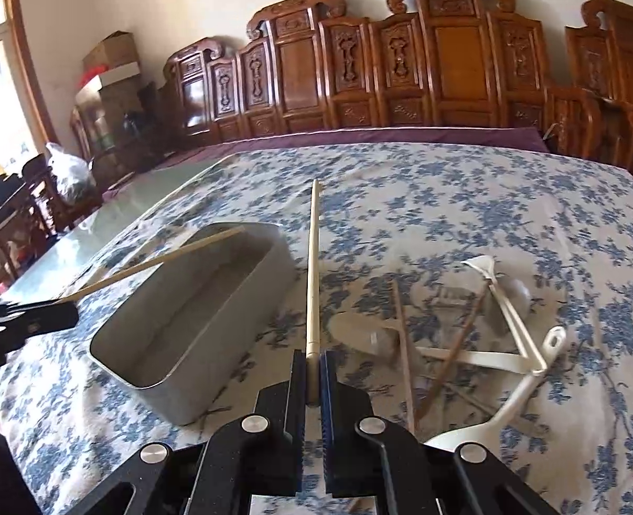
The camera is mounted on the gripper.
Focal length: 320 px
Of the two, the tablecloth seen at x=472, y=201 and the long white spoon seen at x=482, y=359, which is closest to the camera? the long white spoon
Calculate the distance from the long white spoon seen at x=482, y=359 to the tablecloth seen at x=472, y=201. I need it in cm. 26.2 cm
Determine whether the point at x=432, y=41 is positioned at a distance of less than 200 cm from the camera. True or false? true
